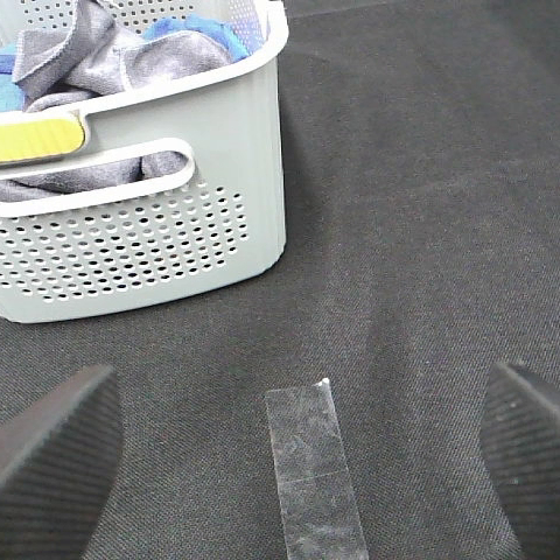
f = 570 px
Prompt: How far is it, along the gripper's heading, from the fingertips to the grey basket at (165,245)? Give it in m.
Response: roughly 0.264 metres

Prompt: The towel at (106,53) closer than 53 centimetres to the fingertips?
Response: yes

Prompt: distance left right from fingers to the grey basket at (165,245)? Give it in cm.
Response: 8.8 centimetres to the left

